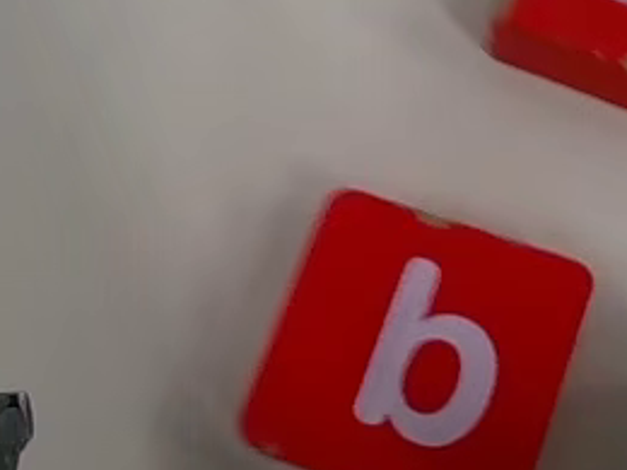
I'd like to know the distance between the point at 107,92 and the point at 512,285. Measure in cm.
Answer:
~6.1 centimetres
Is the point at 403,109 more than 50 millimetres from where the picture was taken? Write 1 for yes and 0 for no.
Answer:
1
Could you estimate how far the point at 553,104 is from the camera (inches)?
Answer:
~4.8 inches
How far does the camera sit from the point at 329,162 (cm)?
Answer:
~12.4 centimetres
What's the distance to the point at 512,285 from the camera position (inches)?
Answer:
~4.1 inches
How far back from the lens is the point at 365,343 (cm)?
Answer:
~10.5 centimetres
